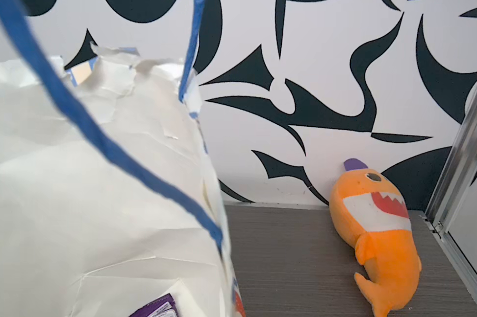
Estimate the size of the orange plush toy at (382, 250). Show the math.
True size ≈ 24.7 cm
Edges: (348, 159), (404, 306)
Apparent size = √((404 − 348)² + (306 − 159)²) = 157 px
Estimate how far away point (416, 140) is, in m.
0.564
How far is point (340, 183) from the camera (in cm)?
49.7
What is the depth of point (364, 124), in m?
0.548
